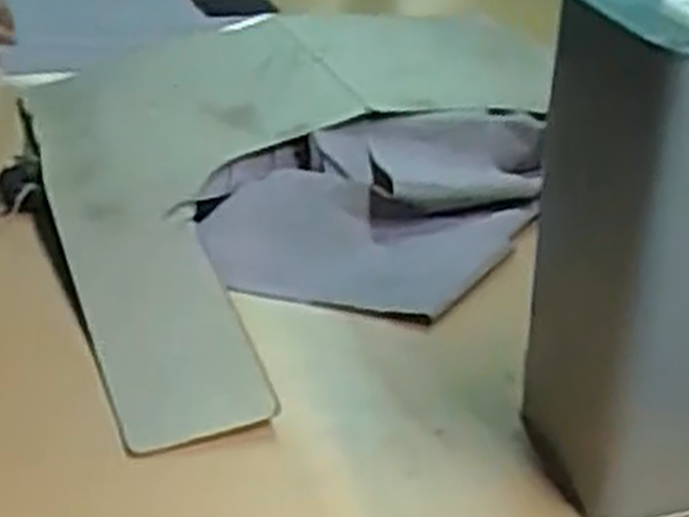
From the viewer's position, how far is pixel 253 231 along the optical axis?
2.339 feet

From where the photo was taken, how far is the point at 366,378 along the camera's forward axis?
0.590m

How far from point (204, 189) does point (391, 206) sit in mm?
127

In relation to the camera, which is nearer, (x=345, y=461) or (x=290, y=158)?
(x=345, y=461)

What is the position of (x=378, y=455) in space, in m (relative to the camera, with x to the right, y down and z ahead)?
(0.017, 0.098, 0.544)

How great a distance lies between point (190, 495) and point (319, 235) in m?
0.220

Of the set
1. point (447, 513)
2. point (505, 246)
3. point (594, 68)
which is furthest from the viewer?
point (505, 246)

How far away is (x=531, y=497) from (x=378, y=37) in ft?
1.637

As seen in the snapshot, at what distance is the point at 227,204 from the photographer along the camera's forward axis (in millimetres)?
728

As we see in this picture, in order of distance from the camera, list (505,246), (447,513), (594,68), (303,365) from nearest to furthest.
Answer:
(594,68), (447,513), (303,365), (505,246)

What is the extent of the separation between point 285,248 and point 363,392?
153 mm

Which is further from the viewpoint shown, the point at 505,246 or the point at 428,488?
the point at 505,246

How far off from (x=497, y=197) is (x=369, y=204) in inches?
3.56

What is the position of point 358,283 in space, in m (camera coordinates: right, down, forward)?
(0.009, 0.015, 0.664)

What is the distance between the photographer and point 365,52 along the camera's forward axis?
894mm

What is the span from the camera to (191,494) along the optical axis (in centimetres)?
53.6

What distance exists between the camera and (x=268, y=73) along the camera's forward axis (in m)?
0.833

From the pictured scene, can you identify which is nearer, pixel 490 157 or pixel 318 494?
pixel 318 494

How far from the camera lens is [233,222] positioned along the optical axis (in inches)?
28.31

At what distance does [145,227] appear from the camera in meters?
0.710

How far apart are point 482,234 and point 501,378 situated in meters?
0.154

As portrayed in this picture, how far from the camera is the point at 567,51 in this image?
0.476 metres

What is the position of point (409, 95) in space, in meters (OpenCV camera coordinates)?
(0.054, -0.137, 0.915)
